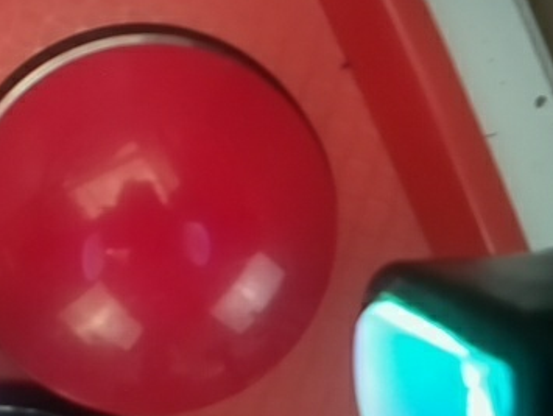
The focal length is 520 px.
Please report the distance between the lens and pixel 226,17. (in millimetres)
about 127 millimetres
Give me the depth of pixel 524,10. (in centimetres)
about 15.4 centimetres
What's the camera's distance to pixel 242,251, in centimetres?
about 9.7 centimetres
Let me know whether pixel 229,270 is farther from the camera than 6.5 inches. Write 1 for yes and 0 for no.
0
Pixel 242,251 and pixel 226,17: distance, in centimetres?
about 6.4 centimetres
